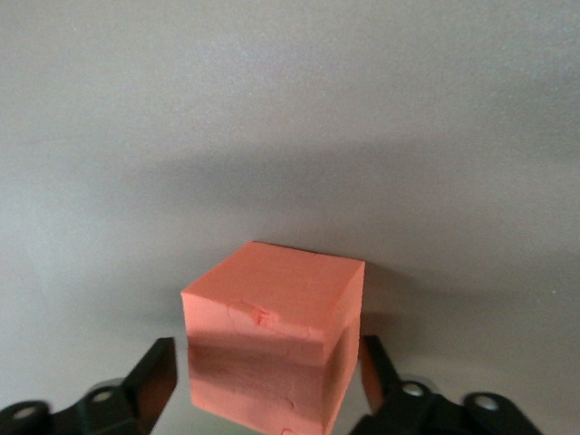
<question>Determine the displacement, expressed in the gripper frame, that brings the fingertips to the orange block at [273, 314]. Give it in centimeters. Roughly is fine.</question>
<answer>right by 0 cm, then up by 3 cm, then back by 4 cm</answer>
